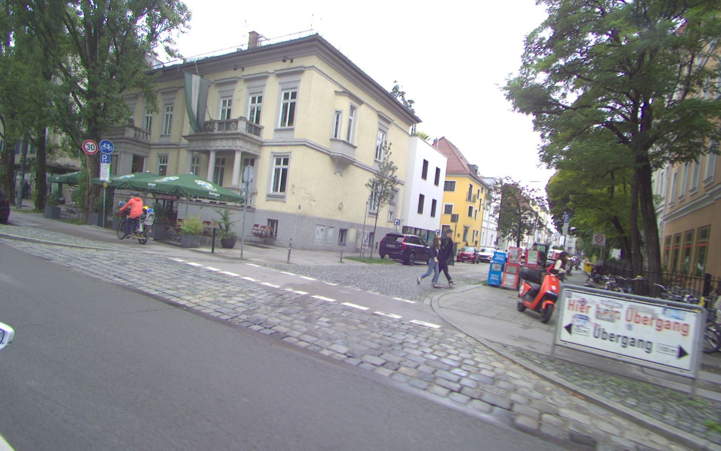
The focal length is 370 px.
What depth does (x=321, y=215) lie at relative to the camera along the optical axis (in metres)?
22.1

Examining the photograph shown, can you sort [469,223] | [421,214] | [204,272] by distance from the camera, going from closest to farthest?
[204,272] < [421,214] < [469,223]

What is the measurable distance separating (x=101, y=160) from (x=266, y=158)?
801cm

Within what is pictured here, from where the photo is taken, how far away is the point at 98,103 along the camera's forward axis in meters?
18.5

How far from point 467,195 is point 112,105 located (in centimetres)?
3901

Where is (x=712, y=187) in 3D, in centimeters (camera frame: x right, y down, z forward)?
(1513, -199, 1598)

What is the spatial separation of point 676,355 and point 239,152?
20329mm

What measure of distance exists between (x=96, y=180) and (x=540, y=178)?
4314 centimetres

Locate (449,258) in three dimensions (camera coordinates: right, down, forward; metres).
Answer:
(3.14, 0.79, 13.34)

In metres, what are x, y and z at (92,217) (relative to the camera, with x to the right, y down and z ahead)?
(-13.01, -0.87, 17.85)

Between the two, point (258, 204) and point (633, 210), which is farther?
point (258, 204)

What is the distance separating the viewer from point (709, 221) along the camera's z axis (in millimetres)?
17619

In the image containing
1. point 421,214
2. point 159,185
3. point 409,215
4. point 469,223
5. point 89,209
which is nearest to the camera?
point 159,185

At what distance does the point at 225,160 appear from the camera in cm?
2356

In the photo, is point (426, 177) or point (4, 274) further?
point (426, 177)

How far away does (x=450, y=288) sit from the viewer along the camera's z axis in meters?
12.3

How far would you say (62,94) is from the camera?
17.5 m

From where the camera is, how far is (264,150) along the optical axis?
2185cm

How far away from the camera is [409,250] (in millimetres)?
21266

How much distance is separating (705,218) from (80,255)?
25.6 meters

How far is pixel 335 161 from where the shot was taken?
22566 millimetres

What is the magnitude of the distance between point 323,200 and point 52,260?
14.7 metres

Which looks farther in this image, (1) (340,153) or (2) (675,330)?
(1) (340,153)
